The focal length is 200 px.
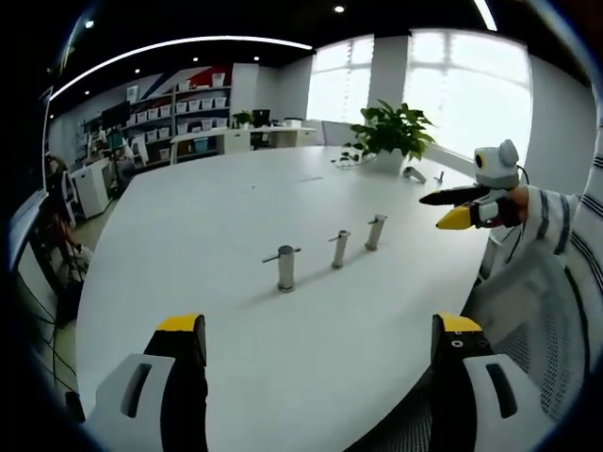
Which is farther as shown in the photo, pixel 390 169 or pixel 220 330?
pixel 390 169

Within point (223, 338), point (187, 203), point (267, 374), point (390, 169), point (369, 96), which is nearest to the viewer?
point (267, 374)

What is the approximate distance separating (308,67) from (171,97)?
3465 millimetres

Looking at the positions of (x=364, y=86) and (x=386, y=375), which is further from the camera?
(x=364, y=86)

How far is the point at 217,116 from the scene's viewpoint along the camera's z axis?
409.7 centimetres

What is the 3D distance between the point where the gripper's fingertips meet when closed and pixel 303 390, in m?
0.108

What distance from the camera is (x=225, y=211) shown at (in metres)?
0.437

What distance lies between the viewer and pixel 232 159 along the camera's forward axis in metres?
0.879

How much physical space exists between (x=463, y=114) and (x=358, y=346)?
273.9cm

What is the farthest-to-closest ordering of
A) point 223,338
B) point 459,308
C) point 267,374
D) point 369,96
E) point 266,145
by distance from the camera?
point 266,145 > point 369,96 > point 459,308 > point 223,338 > point 267,374

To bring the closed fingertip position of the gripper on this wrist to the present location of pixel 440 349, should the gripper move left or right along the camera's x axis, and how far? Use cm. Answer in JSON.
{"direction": "right", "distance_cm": 5.7}

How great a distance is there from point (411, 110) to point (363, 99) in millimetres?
2714

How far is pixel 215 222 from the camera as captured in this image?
0.392m

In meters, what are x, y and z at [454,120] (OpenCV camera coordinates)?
(1.721, -1.376, 1.750)

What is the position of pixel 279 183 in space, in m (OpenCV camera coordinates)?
(-0.116, -0.152, 0.619)

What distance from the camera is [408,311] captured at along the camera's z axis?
247 millimetres

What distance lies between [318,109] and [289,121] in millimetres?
719

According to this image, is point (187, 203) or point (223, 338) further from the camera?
point (187, 203)

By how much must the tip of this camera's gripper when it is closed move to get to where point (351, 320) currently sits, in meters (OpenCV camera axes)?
(0.042, 0.055, 0.117)

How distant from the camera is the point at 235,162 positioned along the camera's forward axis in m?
0.837

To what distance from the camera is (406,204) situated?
0.579 meters

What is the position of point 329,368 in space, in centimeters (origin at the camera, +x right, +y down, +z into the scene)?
(1.4, 14.6, 17.6)

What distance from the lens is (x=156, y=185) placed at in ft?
1.886

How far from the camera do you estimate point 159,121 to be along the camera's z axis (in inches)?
126.65

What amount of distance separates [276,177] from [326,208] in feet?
0.900

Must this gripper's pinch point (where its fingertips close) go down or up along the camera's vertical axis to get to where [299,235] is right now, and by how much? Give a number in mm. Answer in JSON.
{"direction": "up", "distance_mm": 49}

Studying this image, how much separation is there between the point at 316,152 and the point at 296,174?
50.8 cm
